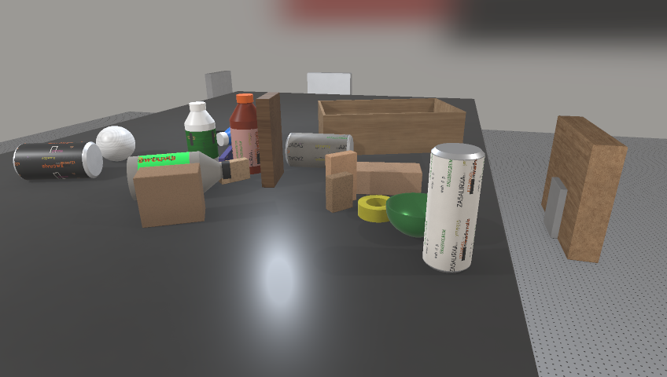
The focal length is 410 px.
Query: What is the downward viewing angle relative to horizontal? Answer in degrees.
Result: 21°
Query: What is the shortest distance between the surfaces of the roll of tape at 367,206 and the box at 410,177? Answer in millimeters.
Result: 48 millimetres
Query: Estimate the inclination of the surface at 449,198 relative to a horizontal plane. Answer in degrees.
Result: 90°
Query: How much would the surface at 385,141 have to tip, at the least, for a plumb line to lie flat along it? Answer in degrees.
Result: 0°
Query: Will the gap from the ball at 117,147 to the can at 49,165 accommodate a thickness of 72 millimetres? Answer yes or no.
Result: No
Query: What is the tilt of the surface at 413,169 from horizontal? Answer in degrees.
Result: 1°
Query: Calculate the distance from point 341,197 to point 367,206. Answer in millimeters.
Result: 47 millimetres
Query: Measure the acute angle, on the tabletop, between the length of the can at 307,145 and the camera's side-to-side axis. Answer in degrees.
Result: 11°
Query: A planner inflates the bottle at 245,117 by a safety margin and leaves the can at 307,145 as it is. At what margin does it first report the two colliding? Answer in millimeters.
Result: 38 millimetres
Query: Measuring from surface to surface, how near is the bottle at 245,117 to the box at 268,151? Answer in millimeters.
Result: 19 millimetres
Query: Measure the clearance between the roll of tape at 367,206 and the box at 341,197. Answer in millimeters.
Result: 14 millimetres
